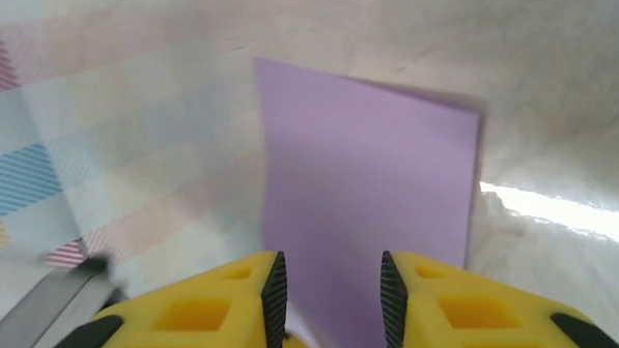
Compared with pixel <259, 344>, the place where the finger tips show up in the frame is higher.
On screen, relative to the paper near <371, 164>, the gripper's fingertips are lower.
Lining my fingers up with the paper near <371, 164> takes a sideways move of 1.4 cm right.
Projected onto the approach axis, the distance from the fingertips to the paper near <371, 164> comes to 5.6 cm.
